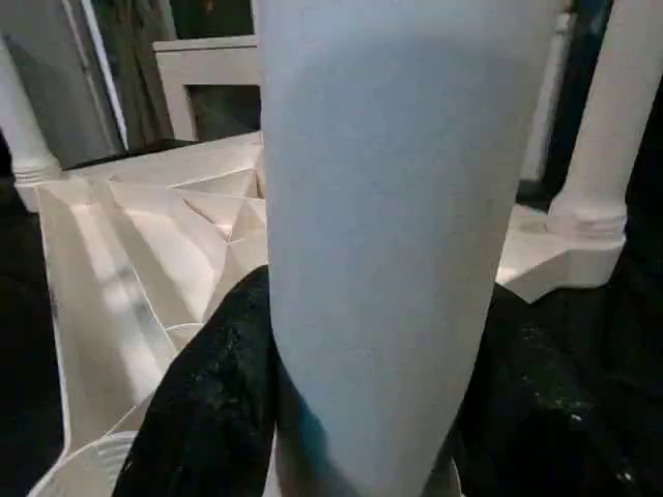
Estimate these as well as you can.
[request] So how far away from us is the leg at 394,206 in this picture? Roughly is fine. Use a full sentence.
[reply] The leg at 394,206 has a depth from the camera of 2 in.
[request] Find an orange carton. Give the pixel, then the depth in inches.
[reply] The camera can't see the orange carton from here.
